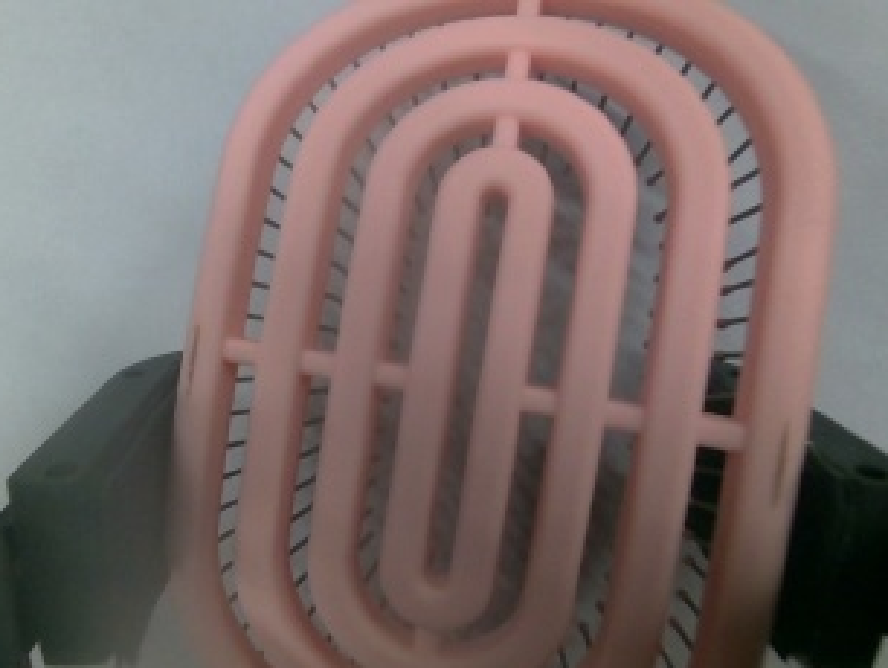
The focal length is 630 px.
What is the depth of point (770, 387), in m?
0.06
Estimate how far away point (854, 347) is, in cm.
9.9
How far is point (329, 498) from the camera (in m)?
0.07
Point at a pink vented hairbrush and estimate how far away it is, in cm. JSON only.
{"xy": [520, 230], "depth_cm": 6.7}
